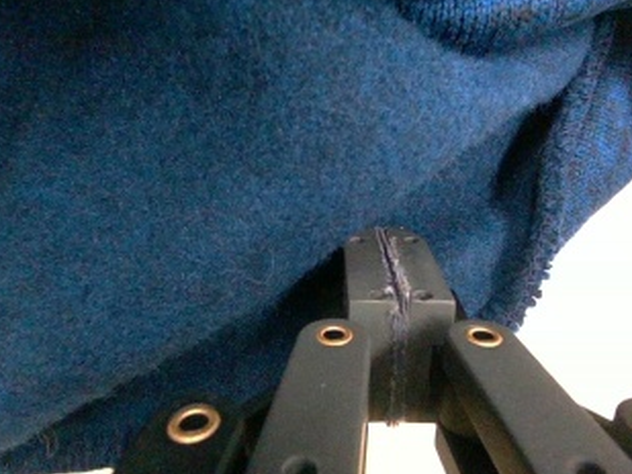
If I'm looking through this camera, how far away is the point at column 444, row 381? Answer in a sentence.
Looking through the camera, the point at column 444, row 381 is about 7.5 cm away.
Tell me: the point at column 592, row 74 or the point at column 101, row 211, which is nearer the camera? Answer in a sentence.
In the comparison between the point at column 592, row 74 and the point at column 101, row 211, the closer to the camera is the point at column 101, row 211.
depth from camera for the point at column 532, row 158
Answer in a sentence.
In camera coordinates, the point at column 532, row 158 has a depth of 11.6 cm.
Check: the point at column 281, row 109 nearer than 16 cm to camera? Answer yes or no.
yes
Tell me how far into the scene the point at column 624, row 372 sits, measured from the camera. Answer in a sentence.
The point at column 624, row 372 has a depth from the camera of 14.3 cm.
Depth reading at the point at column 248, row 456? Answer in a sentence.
The range from the camera to the point at column 248, row 456 is 6.1 cm.
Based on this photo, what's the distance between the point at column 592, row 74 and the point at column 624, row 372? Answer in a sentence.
The estimated distance from the point at column 624, row 372 to the point at column 592, row 74 is 9.9 cm.
